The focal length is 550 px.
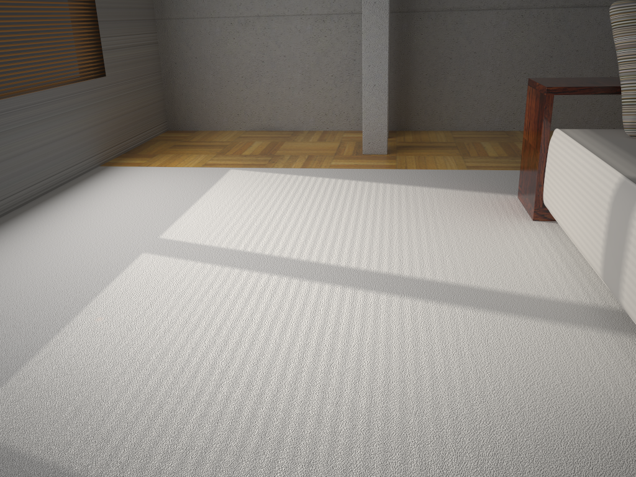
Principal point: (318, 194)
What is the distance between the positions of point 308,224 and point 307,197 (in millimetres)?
473

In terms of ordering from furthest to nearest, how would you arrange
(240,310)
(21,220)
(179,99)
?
(179,99) → (21,220) → (240,310)

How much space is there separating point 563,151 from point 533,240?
18.3 inches

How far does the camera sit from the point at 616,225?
6.31 ft

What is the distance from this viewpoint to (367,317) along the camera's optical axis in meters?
2.07

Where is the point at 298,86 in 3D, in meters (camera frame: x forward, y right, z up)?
(5.31, -0.19, 1.04)

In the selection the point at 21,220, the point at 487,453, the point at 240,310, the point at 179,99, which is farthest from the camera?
the point at 179,99

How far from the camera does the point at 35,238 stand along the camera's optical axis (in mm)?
2928

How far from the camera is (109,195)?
11.8 feet

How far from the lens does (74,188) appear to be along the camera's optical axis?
12.4ft

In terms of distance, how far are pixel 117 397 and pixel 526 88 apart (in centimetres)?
450

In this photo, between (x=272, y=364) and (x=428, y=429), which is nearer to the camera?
(x=428, y=429)

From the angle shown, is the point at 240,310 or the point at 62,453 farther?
the point at 240,310

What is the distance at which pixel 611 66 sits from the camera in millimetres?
4882

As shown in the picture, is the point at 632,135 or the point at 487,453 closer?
the point at 487,453

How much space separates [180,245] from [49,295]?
0.66 meters

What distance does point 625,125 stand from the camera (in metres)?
2.50

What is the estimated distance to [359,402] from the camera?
5.32 feet

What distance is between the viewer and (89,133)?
4.19m

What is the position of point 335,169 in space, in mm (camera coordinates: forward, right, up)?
(4045, 126, 182)

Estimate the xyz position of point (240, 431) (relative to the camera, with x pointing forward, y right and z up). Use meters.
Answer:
(1.52, -0.21, -0.66)

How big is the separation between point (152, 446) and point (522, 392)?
42.4 inches

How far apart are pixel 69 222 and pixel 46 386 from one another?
1573 millimetres
